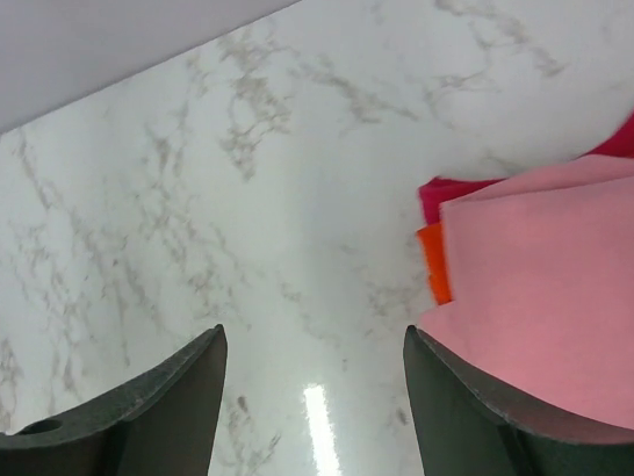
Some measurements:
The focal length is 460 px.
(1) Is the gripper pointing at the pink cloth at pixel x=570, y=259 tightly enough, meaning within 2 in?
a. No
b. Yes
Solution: a.
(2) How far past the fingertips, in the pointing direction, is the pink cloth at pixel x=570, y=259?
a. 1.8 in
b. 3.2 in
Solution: b.
